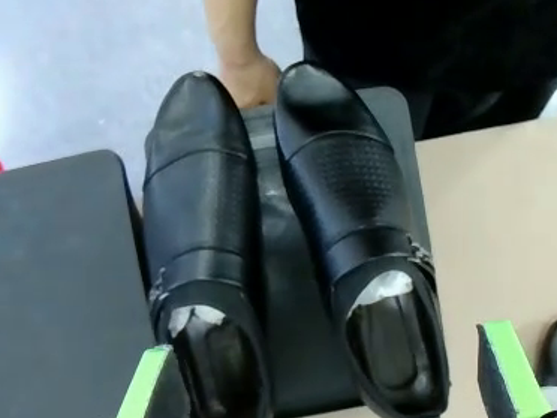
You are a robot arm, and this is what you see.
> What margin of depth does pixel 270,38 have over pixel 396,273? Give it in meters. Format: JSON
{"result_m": 1.246}
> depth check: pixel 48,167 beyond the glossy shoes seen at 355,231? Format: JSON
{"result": true}
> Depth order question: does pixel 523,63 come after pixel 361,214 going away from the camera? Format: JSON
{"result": true}
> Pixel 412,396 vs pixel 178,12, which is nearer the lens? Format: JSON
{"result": "pixel 412,396"}
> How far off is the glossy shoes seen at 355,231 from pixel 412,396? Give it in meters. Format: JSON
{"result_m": 0.116}
